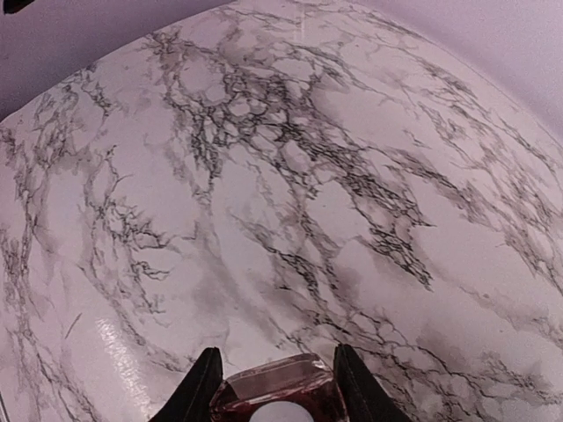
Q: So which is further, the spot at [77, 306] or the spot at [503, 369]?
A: spot at [77, 306]
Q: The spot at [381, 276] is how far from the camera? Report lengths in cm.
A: 21.9
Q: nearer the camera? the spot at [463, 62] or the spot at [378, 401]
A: spot at [378, 401]
